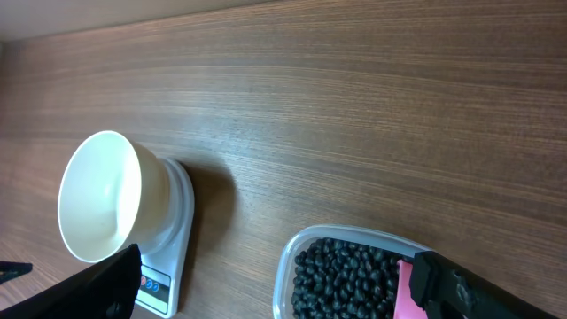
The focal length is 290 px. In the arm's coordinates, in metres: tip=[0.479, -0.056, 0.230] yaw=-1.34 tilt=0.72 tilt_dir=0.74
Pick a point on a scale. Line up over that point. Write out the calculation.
Scale: at (164, 251)
Where the gripper would land: (359, 233)
Error right in the picture: about -0.276 m
Error up in the picture: about -0.038 m
Picture right, in the arm's axes = (cos(yaw), sin(yaw)) = (cos(-1.34), sin(-1.34)) = (0.229, -0.973)
Picture up, in the arm's axes = (-sin(yaw), cos(yaw)) = (0.973, 0.229)
Move = error right * picture right + error up * picture up = -0.276 * (0.229, -0.973) + (-0.038) * (0.973, 0.229) = (-0.100, 0.260) m
New position = tip + move = (0.479, -0.056) + (-0.100, 0.260) = (0.379, 0.204) m
Length of the move = sqrt((-0.100)^2 + 0.260^2) = 0.279 m
Lined up before the move (within 0.02 m)? 0.279 >= 0.02, so no
